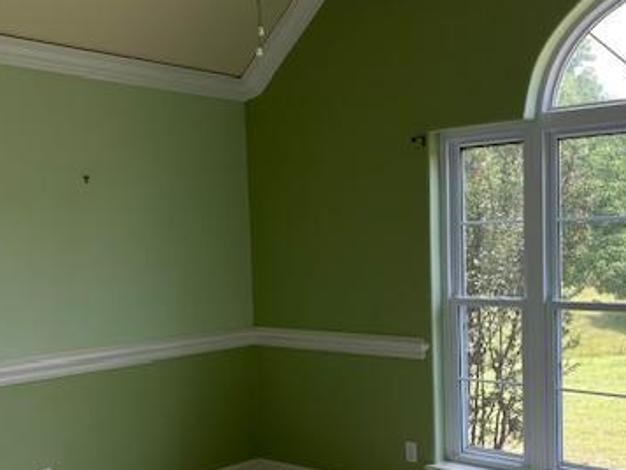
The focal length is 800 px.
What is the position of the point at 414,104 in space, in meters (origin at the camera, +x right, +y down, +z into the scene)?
(0.51, -0.64, 4.02)

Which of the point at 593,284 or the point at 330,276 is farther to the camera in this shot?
the point at 330,276

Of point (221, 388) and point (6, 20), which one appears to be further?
point (221, 388)

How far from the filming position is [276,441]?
473 cm

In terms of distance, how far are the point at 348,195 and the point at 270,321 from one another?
94 centimetres

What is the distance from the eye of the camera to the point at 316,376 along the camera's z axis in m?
4.51

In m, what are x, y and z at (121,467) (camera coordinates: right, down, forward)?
(-0.99, 1.20, 4.12)

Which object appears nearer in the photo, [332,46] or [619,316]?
[619,316]

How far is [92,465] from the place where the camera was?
13.1 feet

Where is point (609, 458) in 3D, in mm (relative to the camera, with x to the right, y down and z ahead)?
(1338, 1008, 3523)

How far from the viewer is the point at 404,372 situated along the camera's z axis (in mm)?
4110

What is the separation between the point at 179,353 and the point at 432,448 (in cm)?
147

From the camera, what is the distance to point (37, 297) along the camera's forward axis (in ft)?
12.6

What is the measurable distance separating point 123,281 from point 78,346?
16.3 inches

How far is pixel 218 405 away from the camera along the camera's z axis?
15.1ft

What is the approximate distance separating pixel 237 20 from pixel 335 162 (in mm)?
904

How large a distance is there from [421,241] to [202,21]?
1.59 meters

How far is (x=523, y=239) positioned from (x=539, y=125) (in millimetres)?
526

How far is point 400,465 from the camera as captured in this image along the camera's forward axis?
413 centimetres

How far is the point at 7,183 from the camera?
3.75 m

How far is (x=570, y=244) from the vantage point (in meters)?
3.61
